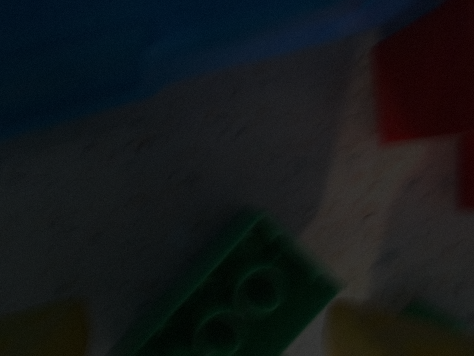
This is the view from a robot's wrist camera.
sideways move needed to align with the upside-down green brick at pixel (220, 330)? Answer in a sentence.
Centering the tool tip on the upside-down green brick at pixel (220, 330) calls for a sideways translation of 0.4 cm to the right.

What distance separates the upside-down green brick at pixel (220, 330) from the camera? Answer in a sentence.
Along the camera's viewing axis, the upside-down green brick at pixel (220, 330) is 10.6 cm out.

